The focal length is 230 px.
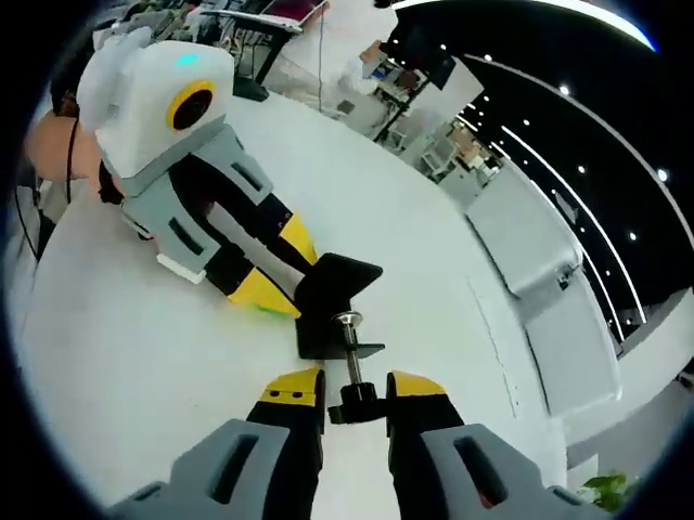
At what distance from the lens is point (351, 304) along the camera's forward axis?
0.197 m

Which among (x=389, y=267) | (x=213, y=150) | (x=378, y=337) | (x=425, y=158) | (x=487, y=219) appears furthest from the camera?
(x=425, y=158)

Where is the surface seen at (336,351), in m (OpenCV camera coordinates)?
(-0.015, 0.059, 0.142)

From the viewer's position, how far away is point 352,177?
0.357 metres

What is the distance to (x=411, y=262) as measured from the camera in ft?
1.008

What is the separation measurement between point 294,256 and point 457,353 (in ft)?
0.750

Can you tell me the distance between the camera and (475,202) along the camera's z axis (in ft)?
2.432

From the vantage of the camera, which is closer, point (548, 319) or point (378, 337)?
point (378, 337)

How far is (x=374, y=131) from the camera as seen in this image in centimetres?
182.5

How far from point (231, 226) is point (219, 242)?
63 mm

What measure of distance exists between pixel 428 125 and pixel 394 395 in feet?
13.198

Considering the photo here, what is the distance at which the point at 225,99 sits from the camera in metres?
0.083

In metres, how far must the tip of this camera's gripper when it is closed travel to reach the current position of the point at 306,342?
0.048

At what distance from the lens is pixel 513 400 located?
0.916 ft

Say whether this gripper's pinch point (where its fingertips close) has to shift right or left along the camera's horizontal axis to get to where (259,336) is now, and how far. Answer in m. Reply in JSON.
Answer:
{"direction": "left", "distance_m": 0.075}

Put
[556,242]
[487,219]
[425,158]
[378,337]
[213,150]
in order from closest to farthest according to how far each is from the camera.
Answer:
[213,150] → [378,337] → [556,242] → [487,219] → [425,158]

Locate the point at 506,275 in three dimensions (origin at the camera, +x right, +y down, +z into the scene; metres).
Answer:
(0.460, 0.045, 0.609)

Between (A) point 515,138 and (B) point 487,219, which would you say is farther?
(A) point 515,138

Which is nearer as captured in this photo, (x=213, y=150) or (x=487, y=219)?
(x=213, y=150)

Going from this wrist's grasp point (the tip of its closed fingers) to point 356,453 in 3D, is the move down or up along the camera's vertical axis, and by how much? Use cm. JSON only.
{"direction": "down", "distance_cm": 7.6}

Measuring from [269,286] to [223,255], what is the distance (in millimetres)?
32

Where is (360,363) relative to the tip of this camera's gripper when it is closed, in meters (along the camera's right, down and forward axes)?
(-0.010, 0.024, 0.038)

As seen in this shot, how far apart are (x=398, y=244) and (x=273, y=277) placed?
194 millimetres

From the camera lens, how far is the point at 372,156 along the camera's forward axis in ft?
1.644

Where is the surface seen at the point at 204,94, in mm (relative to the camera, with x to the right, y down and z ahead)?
(-69, -75, 64)

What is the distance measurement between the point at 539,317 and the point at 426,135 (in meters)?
3.429

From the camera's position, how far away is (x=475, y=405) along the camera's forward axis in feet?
0.709
